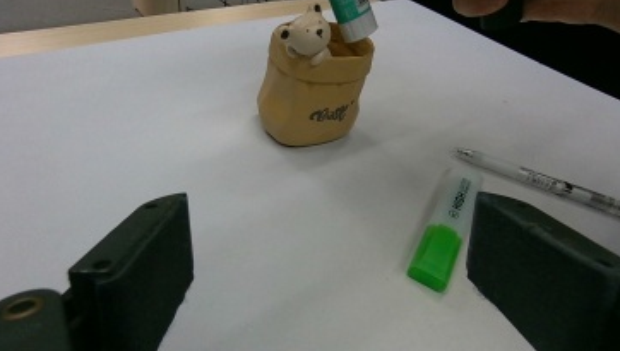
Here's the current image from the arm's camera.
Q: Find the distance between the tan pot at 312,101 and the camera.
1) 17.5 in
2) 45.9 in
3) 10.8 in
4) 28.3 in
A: 3) 10.8 in
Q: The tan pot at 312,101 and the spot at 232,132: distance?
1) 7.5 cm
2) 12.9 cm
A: 1) 7.5 cm
